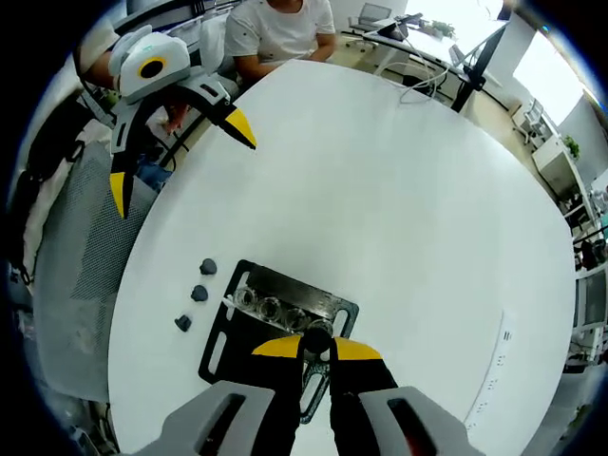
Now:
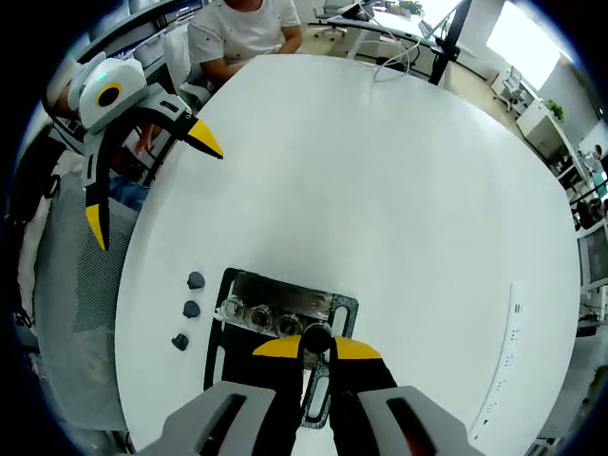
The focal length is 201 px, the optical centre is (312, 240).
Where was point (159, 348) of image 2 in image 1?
[160, 326]
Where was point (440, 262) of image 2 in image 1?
[438, 281]
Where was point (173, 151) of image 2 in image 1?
[199, 140]
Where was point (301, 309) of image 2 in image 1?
[308, 305]
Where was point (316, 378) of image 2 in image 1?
[310, 374]
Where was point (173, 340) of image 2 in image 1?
[176, 321]
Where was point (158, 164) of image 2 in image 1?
[176, 148]
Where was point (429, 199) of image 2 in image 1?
[437, 222]
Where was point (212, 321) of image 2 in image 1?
[219, 307]
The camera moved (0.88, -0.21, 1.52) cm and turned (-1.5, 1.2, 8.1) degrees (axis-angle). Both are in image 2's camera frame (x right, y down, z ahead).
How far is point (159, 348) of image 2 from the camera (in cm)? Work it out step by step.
Same point in image 1: (160, 326)
Lens distortion: too large to triangulate
Depth by eye ≈ 16.7 cm
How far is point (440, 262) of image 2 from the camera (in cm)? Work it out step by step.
Same point in image 1: (438, 281)
Lens distortion: too large to triangulate
Depth by eye ≈ 19.9 cm
